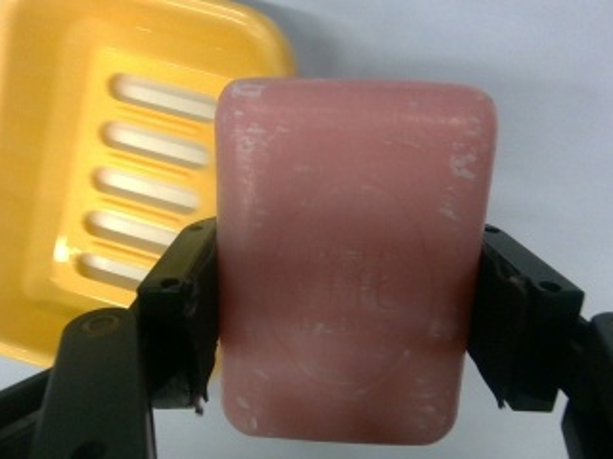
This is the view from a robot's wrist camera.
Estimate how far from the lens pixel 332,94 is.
Approximately 0.066 metres.

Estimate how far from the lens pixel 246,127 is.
Approximately 0.066 metres.

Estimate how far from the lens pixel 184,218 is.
Approximately 0.155 metres.

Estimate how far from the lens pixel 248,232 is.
Approximately 0.070 metres.

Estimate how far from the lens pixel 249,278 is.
Approximately 0.072 metres.

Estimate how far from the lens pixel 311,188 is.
Approximately 0.067 metres.

